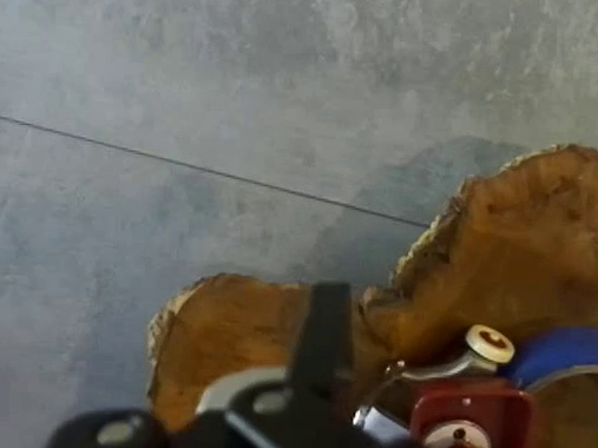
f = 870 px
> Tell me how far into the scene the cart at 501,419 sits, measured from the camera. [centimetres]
About 34.1 centimetres from the camera.
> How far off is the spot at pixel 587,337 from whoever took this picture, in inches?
Estimated at 13.6 inches.
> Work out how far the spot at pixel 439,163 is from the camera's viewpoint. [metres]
Approximately 0.356 metres.
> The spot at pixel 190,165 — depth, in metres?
Maybe 0.363 metres.
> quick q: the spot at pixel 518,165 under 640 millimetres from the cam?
yep
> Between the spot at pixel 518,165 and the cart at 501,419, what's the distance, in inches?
roughly 4.1 inches
